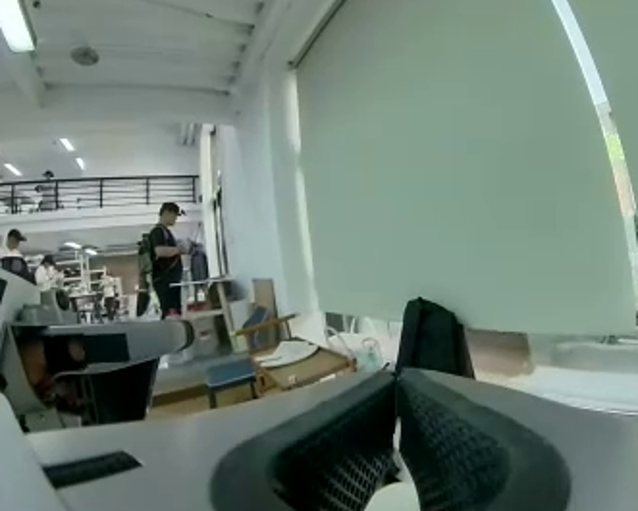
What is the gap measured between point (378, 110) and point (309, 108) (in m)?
0.779

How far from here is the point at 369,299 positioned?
1444mm

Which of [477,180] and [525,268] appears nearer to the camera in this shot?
[525,268]

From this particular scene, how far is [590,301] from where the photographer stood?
53.4 cm

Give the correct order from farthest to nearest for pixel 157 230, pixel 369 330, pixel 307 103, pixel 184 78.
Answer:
pixel 157 230, pixel 184 78, pixel 307 103, pixel 369 330

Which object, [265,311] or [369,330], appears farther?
[265,311]

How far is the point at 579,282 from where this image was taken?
557 mm

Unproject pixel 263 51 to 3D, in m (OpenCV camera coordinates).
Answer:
(-0.513, -1.545, 2.011)

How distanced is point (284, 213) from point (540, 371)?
1735 millimetres

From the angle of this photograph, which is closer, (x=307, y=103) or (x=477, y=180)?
(x=477, y=180)

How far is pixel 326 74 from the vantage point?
5.153 ft

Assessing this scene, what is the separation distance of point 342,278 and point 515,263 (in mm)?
1035

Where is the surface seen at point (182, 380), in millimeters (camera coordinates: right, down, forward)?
(-1191, 1054, 2449)

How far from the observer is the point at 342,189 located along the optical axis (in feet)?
5.048

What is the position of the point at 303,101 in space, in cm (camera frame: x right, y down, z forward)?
(-14.5, -104.2, 187.6)

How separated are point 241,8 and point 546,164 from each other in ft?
7.620

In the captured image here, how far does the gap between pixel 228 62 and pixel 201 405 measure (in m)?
2.903

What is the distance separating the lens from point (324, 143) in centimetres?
165.5

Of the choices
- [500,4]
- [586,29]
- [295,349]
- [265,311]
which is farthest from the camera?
[265,311]

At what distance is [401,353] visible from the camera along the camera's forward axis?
1076mm

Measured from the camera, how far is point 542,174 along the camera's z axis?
1.974ft

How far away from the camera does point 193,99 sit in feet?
9.072

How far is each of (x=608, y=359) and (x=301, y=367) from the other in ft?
4.122
